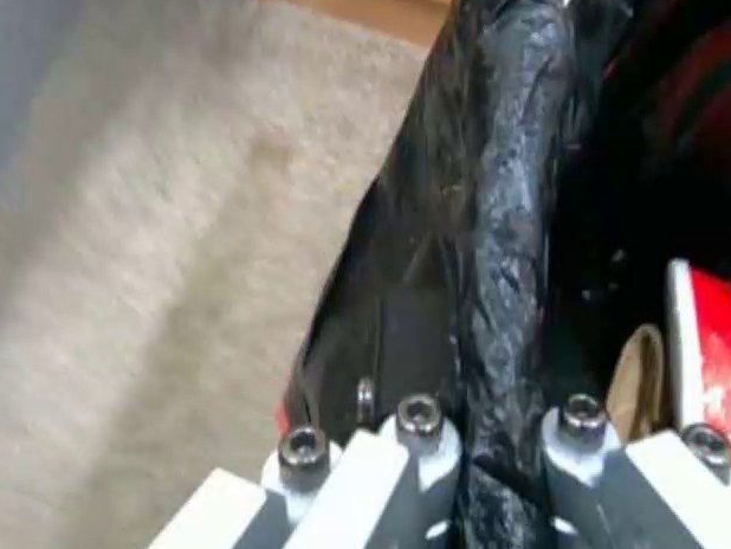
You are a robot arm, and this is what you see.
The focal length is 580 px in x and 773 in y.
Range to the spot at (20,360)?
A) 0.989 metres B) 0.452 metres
B
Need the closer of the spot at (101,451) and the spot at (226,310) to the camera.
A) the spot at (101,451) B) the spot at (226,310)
A
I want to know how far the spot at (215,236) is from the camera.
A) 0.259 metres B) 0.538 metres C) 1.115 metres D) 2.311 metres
B
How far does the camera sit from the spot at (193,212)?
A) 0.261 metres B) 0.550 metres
B
